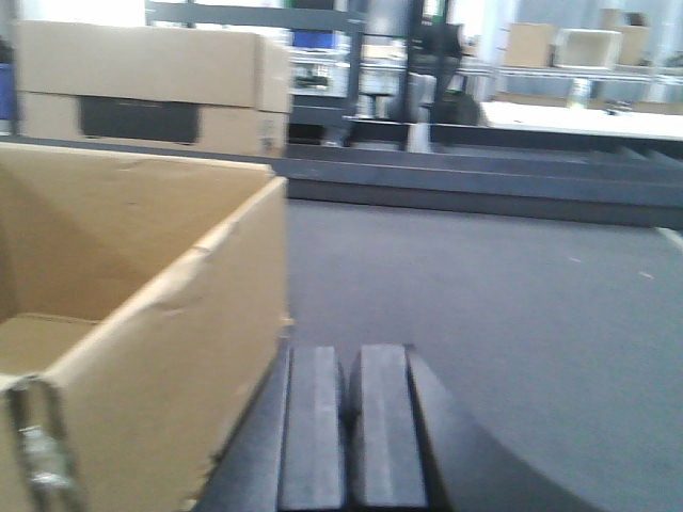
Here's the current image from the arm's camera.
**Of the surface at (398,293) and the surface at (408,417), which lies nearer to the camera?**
The surface at (408,417).

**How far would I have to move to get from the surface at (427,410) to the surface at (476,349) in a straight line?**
20.5 inches.

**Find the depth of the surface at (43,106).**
42.6 inches.

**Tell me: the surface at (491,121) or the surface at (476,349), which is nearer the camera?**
The surface at (476,349).

